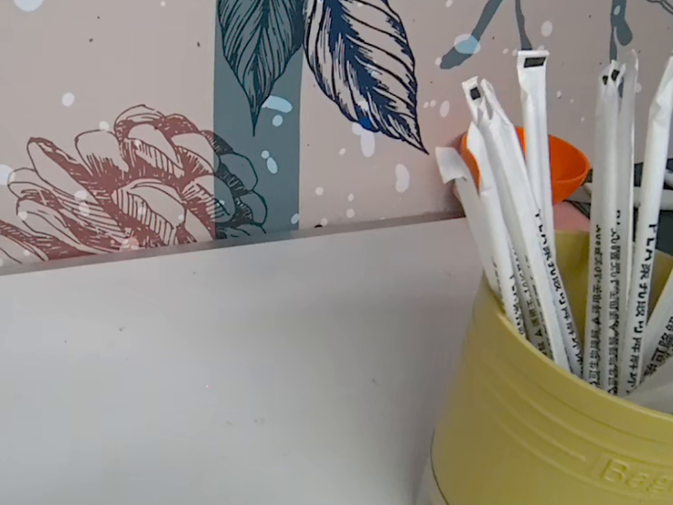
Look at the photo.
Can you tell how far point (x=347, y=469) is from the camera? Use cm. 39.0
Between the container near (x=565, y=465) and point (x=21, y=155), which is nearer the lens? container near (x=565, y=465)
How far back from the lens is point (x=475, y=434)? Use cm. 30.3
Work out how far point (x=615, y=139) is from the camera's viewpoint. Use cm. 31.1
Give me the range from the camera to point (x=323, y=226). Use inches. 25.4
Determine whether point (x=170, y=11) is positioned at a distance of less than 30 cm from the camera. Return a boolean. false
